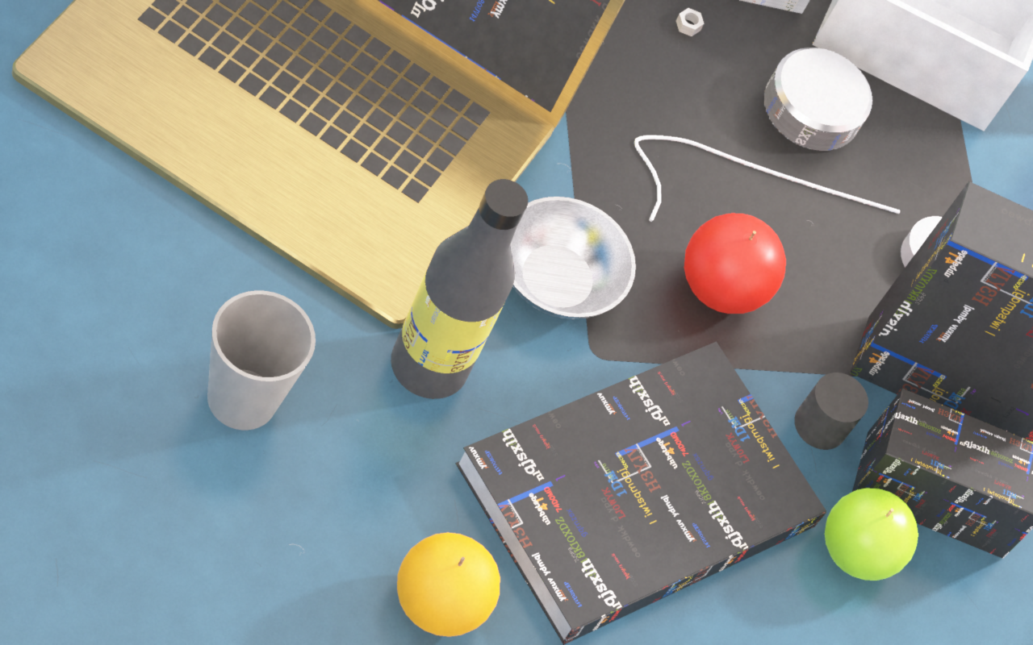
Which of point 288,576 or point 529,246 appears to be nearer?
point 288,576

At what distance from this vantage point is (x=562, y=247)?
197.0 centimetres

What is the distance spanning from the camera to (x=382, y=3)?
202.4cm

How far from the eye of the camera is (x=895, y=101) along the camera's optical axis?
2.14 metres

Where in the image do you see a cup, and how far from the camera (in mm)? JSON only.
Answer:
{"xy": [258, 350], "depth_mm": 1824}

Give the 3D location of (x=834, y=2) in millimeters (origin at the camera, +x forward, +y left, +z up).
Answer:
(2136, -268, 270)

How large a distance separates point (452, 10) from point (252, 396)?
0.40m

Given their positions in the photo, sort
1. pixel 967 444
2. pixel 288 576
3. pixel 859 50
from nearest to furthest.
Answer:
pixel 288 576
pixel 967 444
pixel 859 50

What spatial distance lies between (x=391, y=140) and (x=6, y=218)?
0.31m

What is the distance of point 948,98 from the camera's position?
2.13 m

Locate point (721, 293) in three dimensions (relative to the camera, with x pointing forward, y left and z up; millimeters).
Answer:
(1935, -157, 22)

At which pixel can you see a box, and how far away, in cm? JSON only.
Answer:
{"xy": [951, 472], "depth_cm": 187.2}

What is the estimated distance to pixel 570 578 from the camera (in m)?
1.80

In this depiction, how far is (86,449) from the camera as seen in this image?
1.78 m

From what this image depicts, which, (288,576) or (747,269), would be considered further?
(747,269)

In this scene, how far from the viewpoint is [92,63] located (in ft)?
6.35

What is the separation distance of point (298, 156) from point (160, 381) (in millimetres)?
224

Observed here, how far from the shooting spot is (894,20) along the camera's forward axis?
2.09m

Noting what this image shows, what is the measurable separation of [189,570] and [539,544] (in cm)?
24.9
